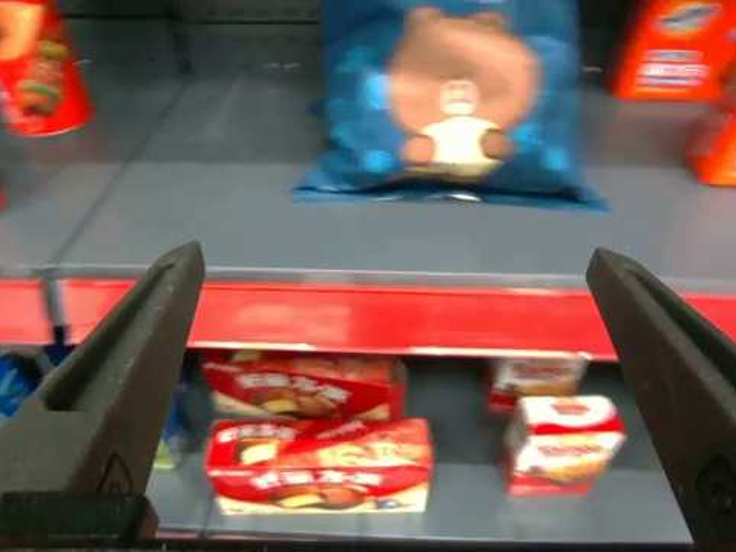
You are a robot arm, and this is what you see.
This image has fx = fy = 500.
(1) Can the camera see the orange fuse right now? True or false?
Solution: False
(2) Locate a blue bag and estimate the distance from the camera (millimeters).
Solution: column 451, row 92, 316 millimetres
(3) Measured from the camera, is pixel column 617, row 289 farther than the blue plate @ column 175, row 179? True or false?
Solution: This image doesn't seem to have a blue plate in it.
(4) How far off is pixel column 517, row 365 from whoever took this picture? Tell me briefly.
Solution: It's about 649 millimetres away.
